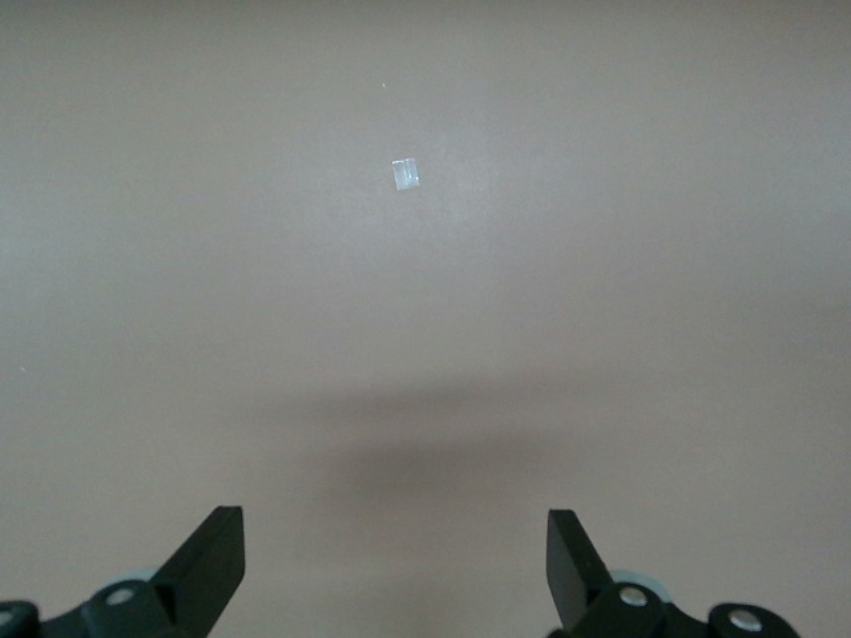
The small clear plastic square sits 52.7 cm from the camera.
